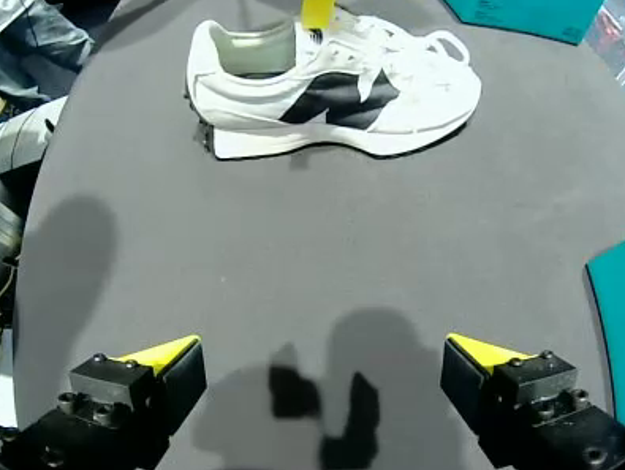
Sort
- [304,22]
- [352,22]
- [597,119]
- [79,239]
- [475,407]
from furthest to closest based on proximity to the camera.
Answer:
[597,119] > [79,239] > [352,22] > [304,22] > [475,407]

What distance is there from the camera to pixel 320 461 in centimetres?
21.1

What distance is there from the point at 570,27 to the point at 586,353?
22.38 inches

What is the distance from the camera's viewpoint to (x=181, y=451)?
212 mm

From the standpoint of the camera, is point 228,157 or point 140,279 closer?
point 140,279

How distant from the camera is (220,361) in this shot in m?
0.243

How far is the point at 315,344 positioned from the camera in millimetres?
249

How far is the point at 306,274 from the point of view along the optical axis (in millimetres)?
271

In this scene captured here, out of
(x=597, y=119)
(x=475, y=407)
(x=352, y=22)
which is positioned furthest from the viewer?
(x=597, y=119)

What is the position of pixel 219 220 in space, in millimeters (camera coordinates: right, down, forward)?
(-83, -12, 290)

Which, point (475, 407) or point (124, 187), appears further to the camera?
point (124, 187)

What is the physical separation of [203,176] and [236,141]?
4.7 cm

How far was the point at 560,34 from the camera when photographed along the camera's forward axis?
41.2 centimetres

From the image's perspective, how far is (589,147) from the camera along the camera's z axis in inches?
12.86

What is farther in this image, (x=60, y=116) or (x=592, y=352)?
(x=60, y=116)

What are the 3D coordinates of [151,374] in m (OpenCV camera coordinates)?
(-0.044, 0.038, 0.078)

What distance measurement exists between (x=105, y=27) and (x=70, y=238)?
16.98 inches

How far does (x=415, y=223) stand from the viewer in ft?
0.941

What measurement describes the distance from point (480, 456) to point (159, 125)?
45.3 cm

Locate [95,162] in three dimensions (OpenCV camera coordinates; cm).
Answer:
(-24.8, -8.0, 31.9)

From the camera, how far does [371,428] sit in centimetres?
22.2

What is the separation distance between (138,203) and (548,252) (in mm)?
407

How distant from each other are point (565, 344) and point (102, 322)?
42.6 cm
